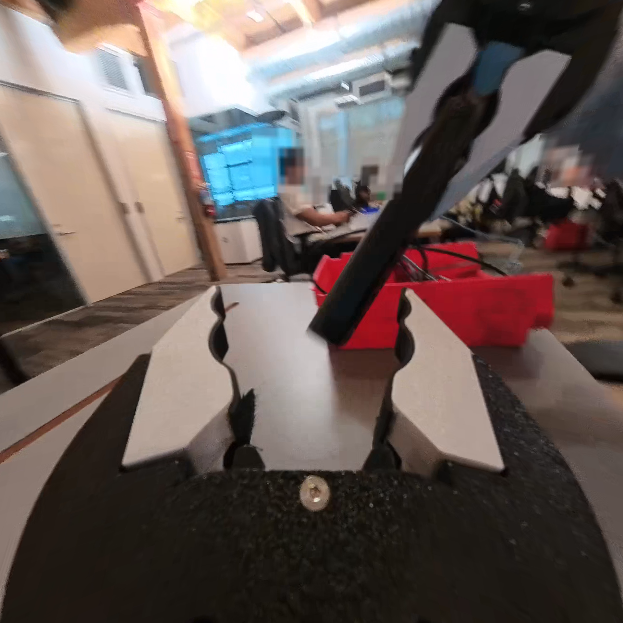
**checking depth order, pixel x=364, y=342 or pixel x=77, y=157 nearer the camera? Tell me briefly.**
Between pixel x=364, y=342 and pixel x=77, y=157, the lens is nearest to pixel x=364, y=342.

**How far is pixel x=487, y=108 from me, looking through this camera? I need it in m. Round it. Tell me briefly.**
The distance from the camera to pixel x=487, y=108 is 0.16m.

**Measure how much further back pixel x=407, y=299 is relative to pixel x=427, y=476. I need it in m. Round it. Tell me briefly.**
The distance from the camera to pixel x=407, y=299 exceeds that to pixel x=427, y=476 by 0.05m.

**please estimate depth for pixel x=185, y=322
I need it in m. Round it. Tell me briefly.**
The depth of pixel x=185, y=322 is 0.10m.

